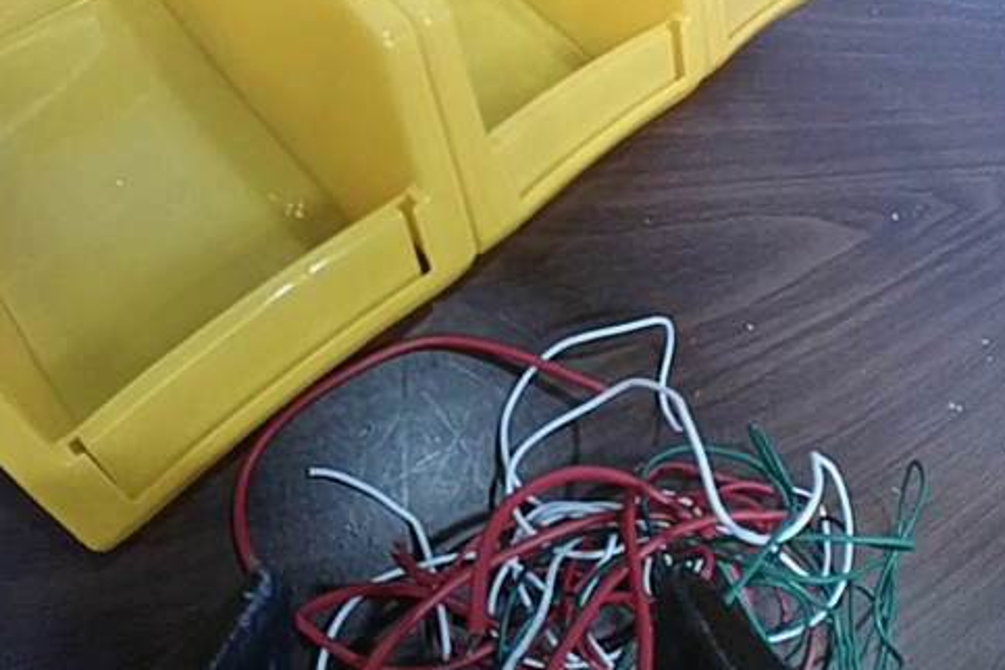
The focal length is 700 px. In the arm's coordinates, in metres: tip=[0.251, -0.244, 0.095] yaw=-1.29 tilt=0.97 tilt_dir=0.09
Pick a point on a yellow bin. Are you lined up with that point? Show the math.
Yellow bin: pixel (146, 167)
Spot straight below the gripper: (395, 604)
Offset right in the image: about -0.083 m
Offset up in the image: about 0.118 m
Image right, in the arm's axes = (cos(yaw), sin(yaw)) = (cos(-1.29), sin(-1.29)) = (0.277, -0.961)
Image up, in the arm's axes = (-sin(yaw), cos(yaw)) = (0.961, 0.277)
Move = offset right * image right + offset up * image up = -0.083 * (0.277, -0.961) + 0.118 * (0.961, 0.277) = (0.090, 0.112) m
Target = tip + move = (0.251, -0.244) + (0.090, 0.112) = (0.341, -0.132) m
Distance to move = sqrt(0.090^2 + 0.112^2) = 0.144 m
Lined up (within 0.02 m)? 0.144 >= 0.02, so no
